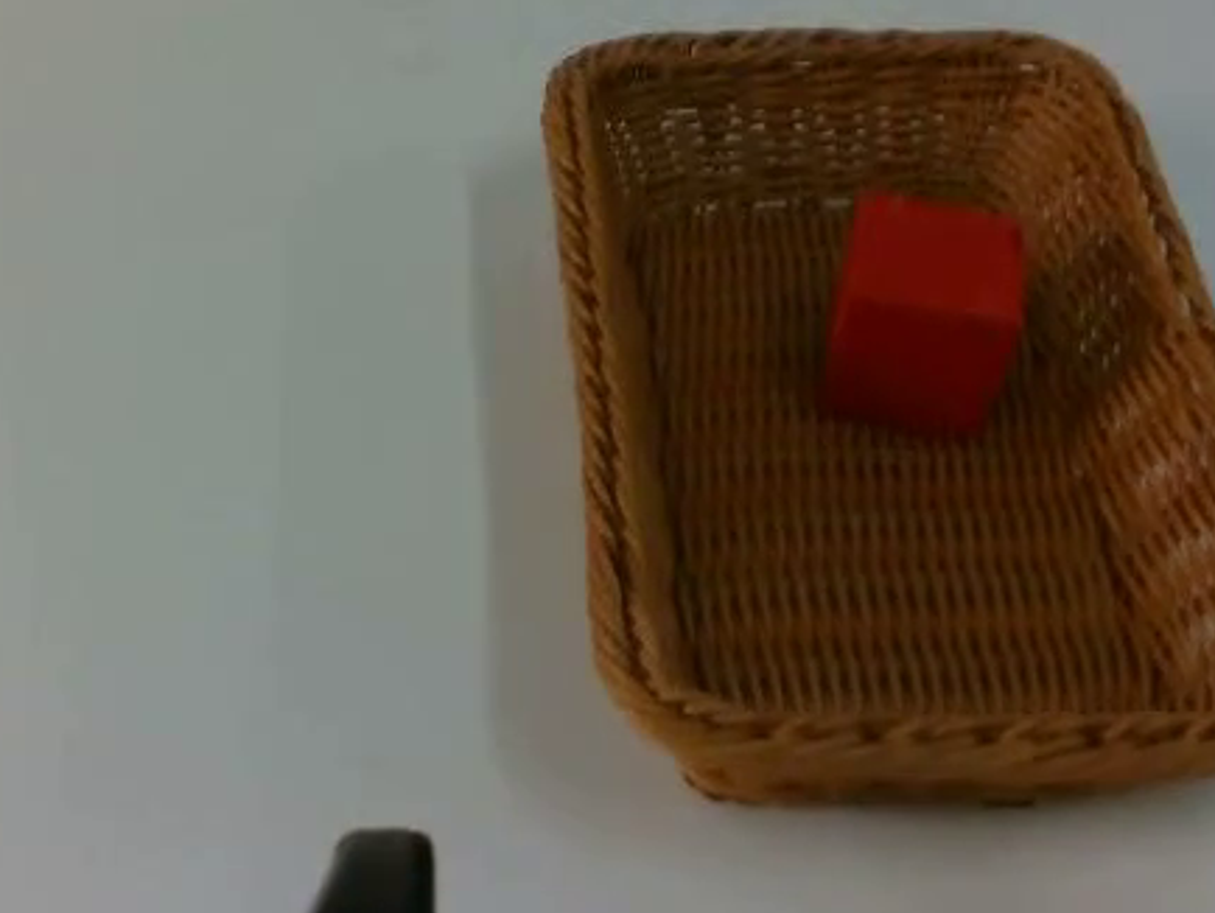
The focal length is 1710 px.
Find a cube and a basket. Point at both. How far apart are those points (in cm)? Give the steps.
Cube: at (925, 312), depth ≈ 49.6 cm
Basket: at (597, 477), depth ≈ 45.4 cm
Gap in the image plane ≈ 10.9 cm
Depth gap = 49.6 - 45.4 = 4.2 cm
Total distance = √(gap in the image plane² + depth gap²) = √(10.9² + 4.2²) = 11.7 cm
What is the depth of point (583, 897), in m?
0.443
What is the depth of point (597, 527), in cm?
44.2
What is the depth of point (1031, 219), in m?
0.586
